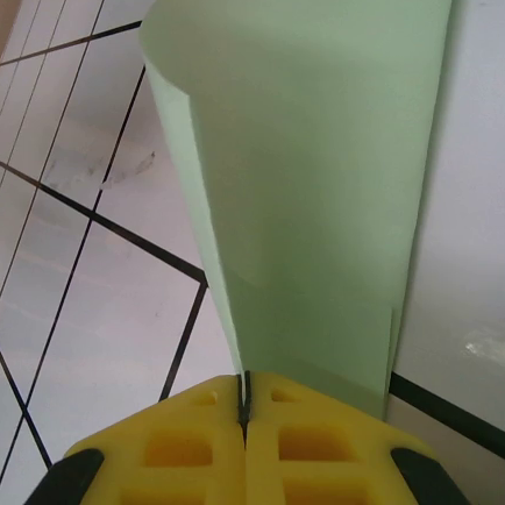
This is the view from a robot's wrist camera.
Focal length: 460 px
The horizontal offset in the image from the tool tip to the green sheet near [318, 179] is 0.7 inches to the right.
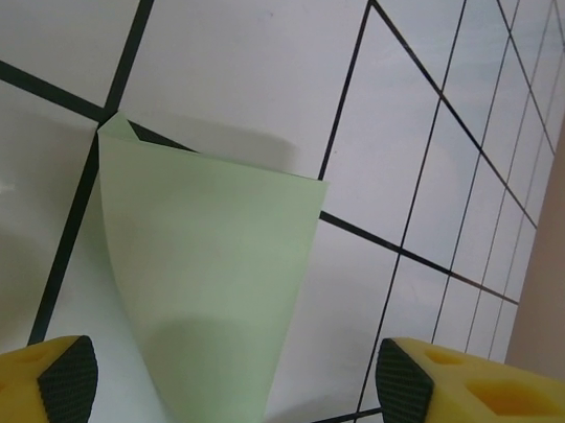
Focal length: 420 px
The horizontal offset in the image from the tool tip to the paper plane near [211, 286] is 0.3 inches to the left.
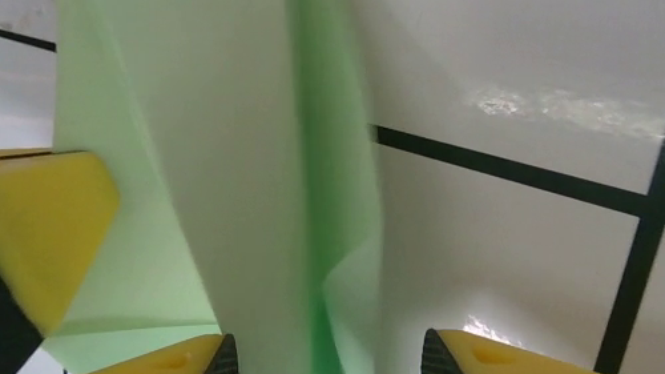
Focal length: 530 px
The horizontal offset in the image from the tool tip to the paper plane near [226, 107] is 0.9 inches to the left.
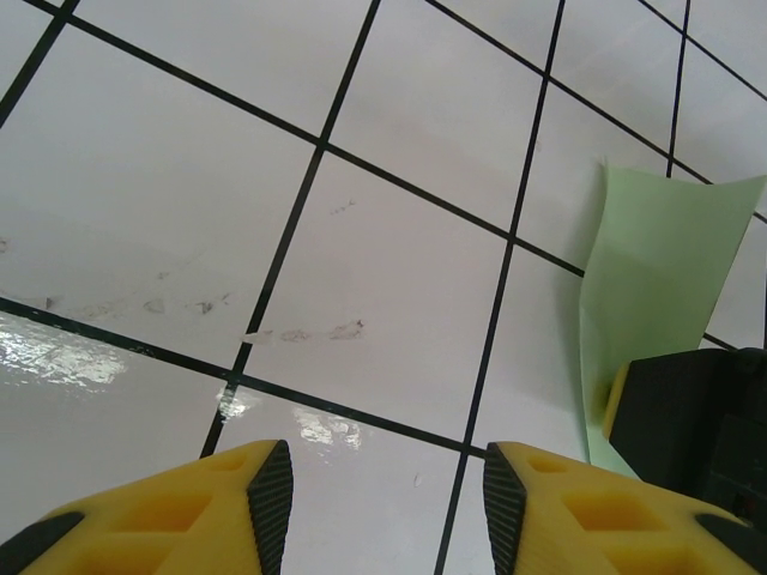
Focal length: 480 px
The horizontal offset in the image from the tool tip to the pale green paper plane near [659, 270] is 6.0 inches to the right.
